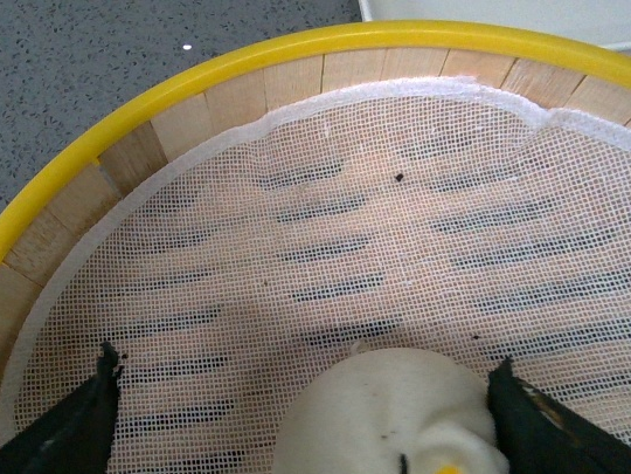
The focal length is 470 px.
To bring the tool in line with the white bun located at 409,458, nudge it right.
